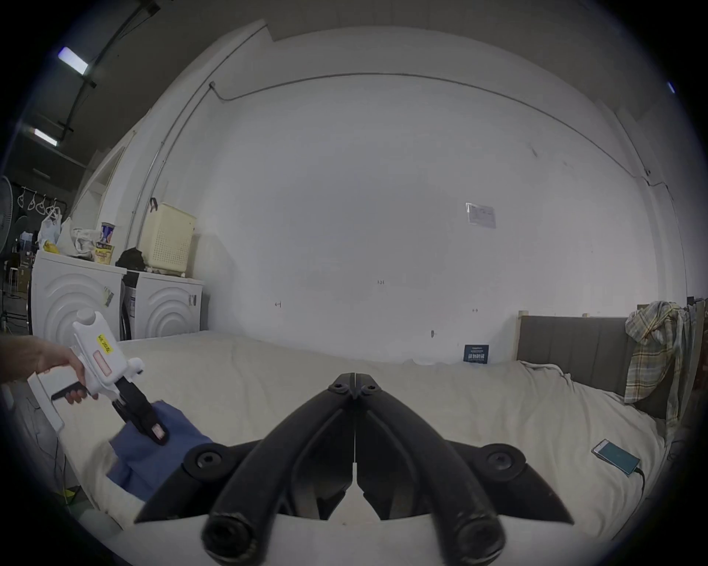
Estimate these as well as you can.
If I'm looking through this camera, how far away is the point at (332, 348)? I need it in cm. approximately 122.4 cm
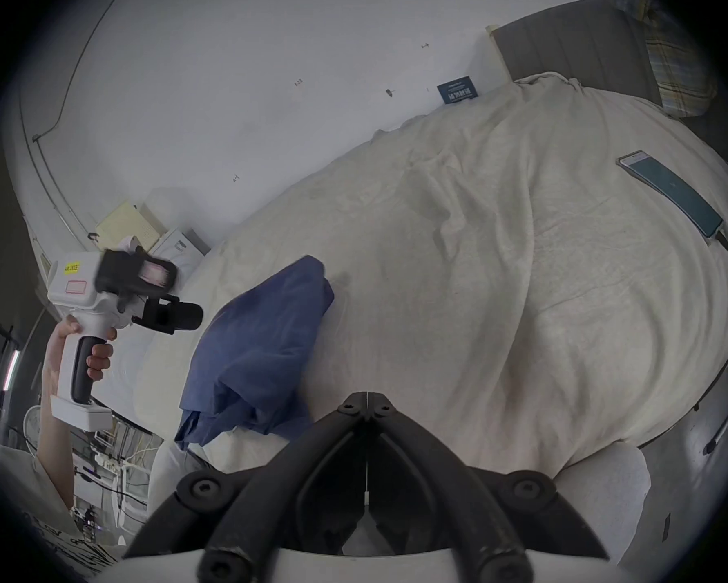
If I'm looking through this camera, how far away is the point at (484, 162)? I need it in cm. approximately 27.5 cm
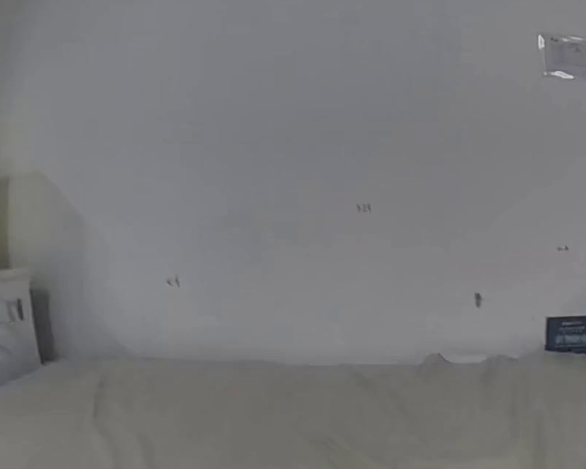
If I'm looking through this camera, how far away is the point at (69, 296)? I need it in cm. approximately 151.2 cm
